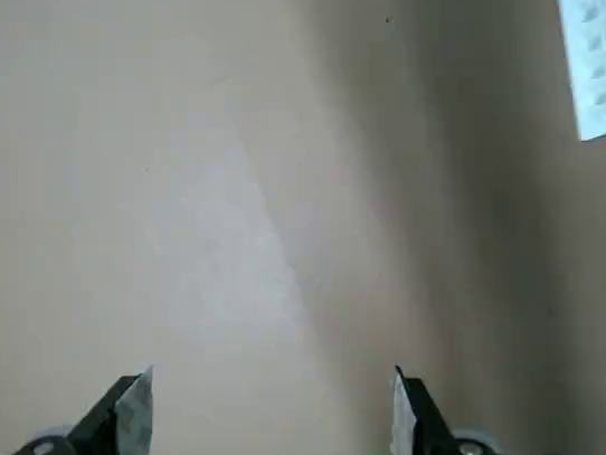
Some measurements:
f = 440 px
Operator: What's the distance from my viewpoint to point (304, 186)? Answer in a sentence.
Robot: The estimated depth of point (304, 186) from the camera is 19.3in.
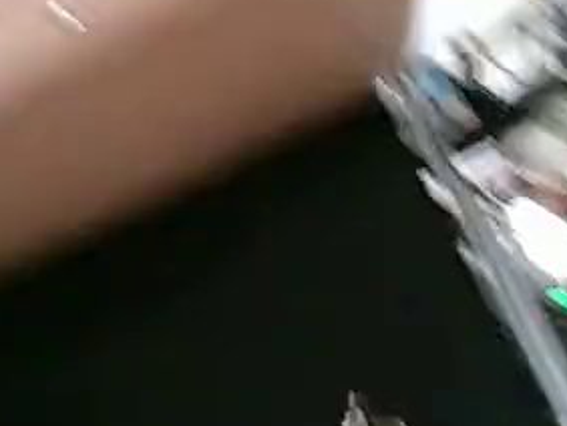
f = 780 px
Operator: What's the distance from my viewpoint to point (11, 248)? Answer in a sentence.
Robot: The estimated depth of point (11, 248) from the camera is 54.8in.
